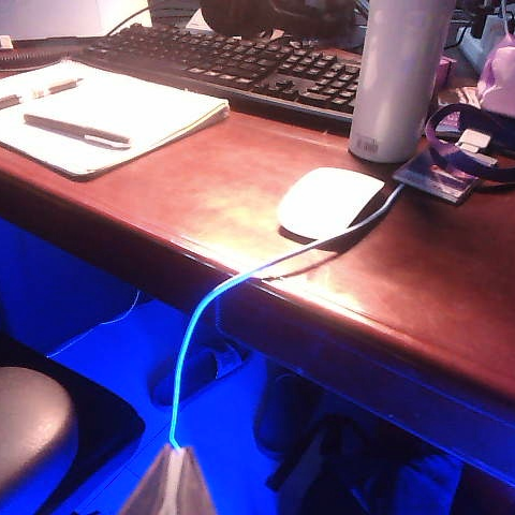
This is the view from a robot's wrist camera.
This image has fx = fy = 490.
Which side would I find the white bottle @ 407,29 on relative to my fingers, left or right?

right

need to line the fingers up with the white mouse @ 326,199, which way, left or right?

right

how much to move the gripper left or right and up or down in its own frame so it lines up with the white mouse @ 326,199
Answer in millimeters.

right 87 millimeters, down 67 millimeters

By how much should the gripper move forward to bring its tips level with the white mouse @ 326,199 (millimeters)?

298 millimeters

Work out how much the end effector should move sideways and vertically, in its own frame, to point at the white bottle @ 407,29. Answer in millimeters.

right 154 millimeters, up 50 millimeters

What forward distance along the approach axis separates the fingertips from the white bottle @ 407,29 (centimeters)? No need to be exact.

38 centimeters

